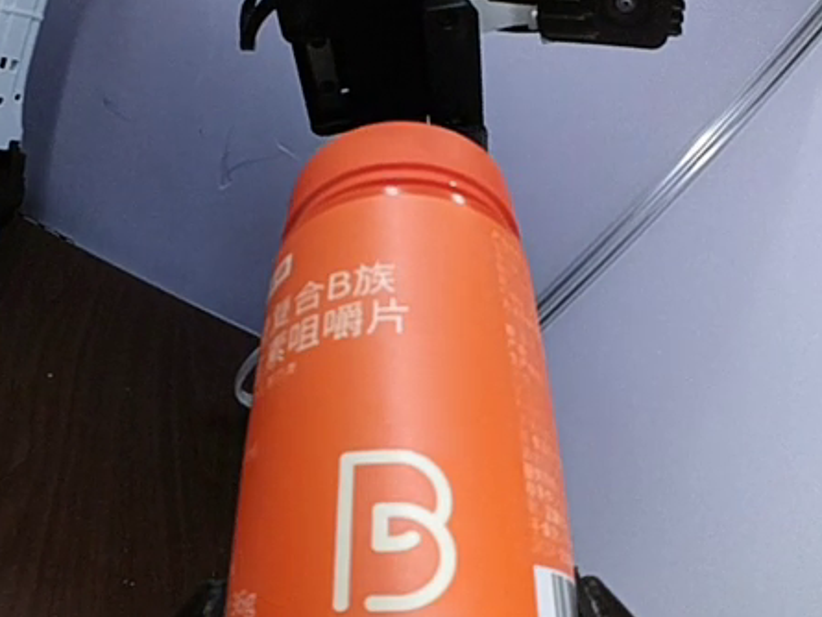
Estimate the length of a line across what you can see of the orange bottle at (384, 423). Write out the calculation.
Actual size ≈ 4.6 cm
Opposite edges: (252, 423), (553, 423)
Apparent size = 553 − 252 = 301 px
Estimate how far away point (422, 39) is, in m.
0.209
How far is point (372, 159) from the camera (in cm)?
11.5
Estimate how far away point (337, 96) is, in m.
0.232
